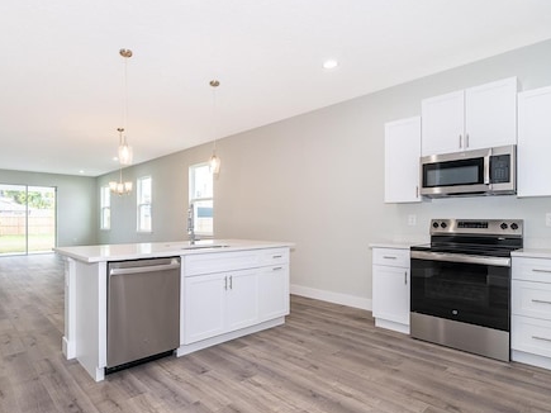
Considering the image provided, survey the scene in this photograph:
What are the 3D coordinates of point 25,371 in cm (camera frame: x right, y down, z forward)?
(-189, 125, 232)

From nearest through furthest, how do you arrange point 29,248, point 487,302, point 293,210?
point 487,302 → point 293,210 → point 29,248

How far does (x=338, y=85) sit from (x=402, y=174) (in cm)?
126

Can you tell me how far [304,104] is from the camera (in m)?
4.78

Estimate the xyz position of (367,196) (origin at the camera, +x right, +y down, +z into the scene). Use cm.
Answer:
(111, -11, 444)

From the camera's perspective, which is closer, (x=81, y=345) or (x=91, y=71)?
(x=81, y=345)

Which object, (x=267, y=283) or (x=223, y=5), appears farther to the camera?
(x=267, y=283)

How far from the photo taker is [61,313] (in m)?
3.80

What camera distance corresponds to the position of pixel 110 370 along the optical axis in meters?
2.40

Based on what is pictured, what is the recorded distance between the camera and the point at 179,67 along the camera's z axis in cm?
345

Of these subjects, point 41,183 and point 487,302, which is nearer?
point 487,302

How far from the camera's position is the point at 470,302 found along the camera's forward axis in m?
3.15

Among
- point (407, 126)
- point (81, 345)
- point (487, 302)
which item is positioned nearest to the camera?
point (81, 345)

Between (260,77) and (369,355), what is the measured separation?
2.97m

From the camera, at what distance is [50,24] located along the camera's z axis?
256 cm

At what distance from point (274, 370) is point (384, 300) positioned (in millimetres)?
1627

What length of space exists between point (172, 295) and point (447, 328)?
2.44 m

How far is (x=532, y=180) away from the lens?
126 inches

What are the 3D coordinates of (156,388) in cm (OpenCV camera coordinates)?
(-82, 125, 222)

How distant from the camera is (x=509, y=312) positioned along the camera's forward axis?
9.81 ft

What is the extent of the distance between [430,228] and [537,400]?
71.2 inches

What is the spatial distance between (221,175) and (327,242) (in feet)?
8.80

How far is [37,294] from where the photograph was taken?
4657 millimetres
